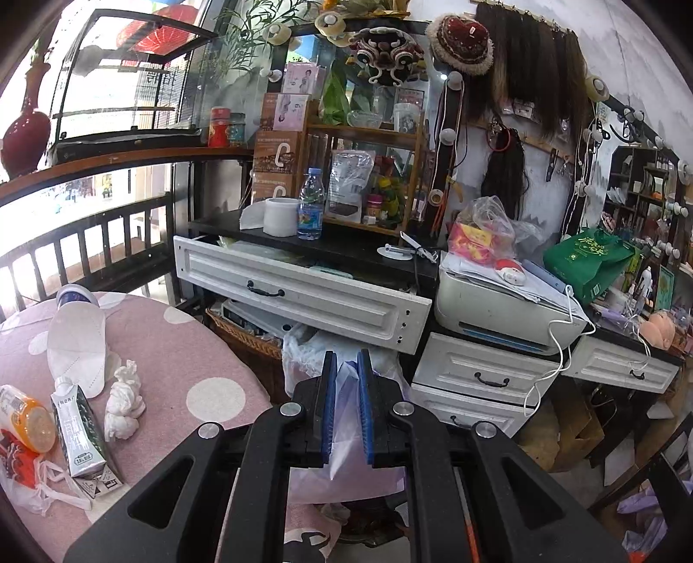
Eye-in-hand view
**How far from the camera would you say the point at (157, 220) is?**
1.186 meters

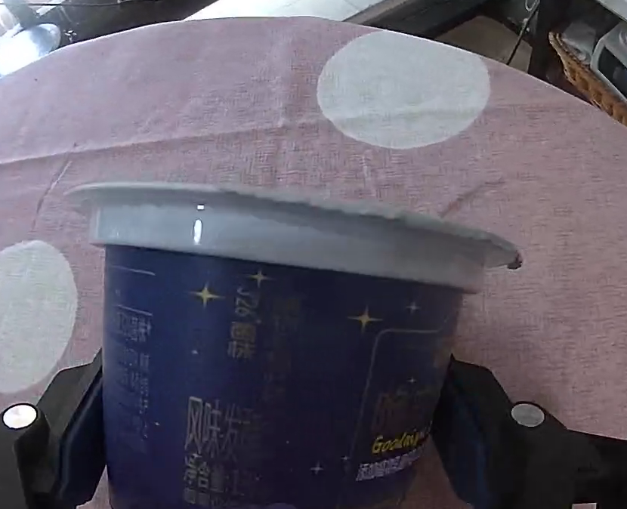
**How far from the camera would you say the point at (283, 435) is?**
0.066 meters

